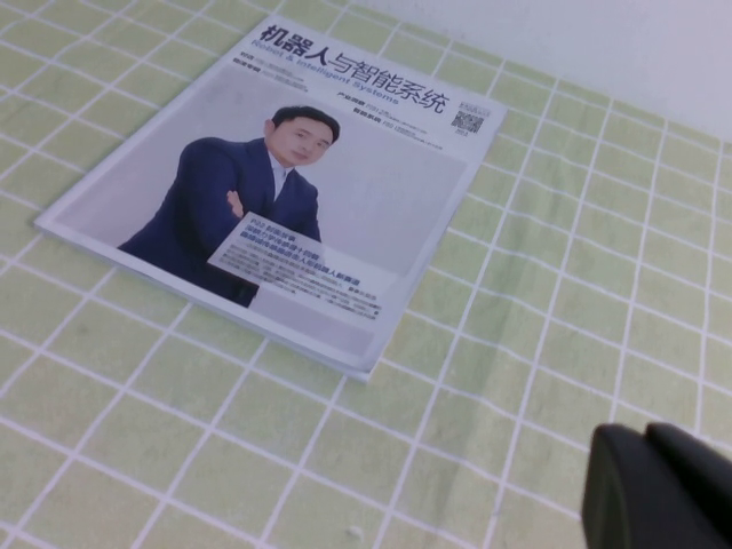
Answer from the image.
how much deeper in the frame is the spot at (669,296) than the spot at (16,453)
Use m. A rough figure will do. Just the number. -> 0.14
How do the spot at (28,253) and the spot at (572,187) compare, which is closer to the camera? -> spot at (28,253)
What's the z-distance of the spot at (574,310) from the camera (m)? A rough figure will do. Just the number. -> 0.45
